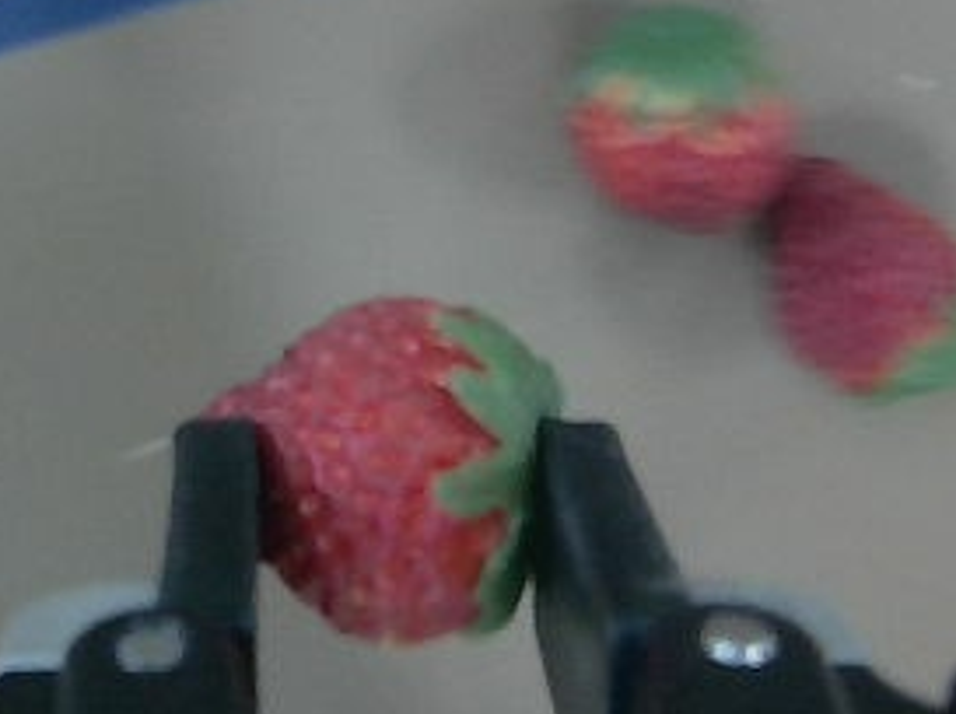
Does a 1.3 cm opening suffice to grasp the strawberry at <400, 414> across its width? no
